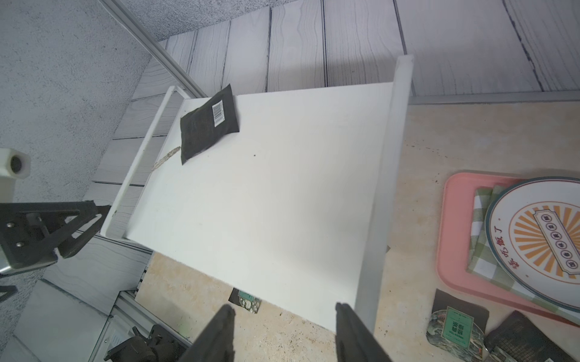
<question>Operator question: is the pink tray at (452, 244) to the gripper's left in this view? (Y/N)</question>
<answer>N.</answer>
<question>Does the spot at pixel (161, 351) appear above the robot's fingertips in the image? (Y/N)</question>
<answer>N.</answer>
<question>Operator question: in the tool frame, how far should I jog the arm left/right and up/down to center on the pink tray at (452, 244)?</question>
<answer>31.6 cm right; 16.8 cm down.</answer>
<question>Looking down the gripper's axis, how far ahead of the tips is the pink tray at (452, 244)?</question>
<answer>24.7 cm.</answer>
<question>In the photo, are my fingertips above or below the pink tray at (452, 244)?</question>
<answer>Below.</answer>
